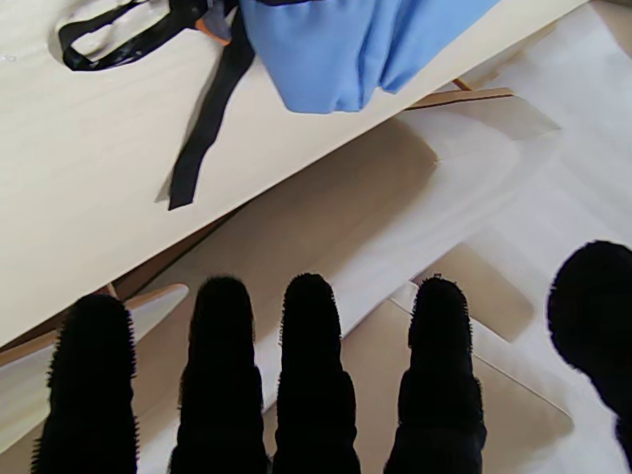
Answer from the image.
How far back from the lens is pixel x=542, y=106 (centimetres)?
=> 68.8 cm
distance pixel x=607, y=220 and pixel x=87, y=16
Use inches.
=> 24.4 in
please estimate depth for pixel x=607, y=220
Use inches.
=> 22.3 in
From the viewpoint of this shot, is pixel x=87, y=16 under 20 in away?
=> Yes
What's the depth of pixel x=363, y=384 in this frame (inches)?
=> 16.9 in
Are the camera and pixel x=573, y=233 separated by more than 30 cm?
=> Yes
